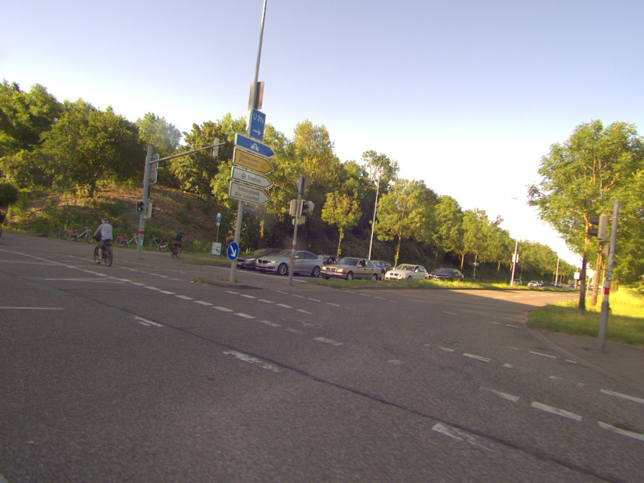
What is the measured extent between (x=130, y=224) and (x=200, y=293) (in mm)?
26282

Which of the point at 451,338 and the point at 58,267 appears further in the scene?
the point at 58,267

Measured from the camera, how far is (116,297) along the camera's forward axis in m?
8.33

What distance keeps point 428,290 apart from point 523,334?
1214 cm

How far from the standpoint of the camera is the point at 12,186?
37.4 metres

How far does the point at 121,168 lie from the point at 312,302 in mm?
30171

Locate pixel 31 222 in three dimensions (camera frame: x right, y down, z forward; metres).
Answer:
(-22.02, -1.35, 31.42)

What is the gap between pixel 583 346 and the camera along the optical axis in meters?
9.61

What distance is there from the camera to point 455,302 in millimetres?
17973

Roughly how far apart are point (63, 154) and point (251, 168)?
2817cm

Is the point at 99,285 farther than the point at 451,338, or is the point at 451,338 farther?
the point at 99,285

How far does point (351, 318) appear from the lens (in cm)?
967

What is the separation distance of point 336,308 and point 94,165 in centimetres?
3245

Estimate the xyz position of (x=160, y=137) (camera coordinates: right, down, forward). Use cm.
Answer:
(-2378, -1471, 6035)

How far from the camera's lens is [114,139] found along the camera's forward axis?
116 feet

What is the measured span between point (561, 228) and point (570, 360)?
2012 cm

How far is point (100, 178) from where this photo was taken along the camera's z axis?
36140mm

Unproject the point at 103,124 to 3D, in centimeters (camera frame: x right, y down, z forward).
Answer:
(-1849, -953, 3493)

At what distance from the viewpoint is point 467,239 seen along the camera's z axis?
62070mm

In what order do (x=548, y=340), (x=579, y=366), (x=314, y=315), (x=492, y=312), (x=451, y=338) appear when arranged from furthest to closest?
(x=492, y=312) → (x=548, y=340) → (x=314, y=315) → (x=451, y=338) → (x=579, y=366)

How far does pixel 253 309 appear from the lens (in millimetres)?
8911

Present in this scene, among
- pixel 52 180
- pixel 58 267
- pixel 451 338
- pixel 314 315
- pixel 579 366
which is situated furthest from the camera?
pixel 52 180

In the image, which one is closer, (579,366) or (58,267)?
(579,366)
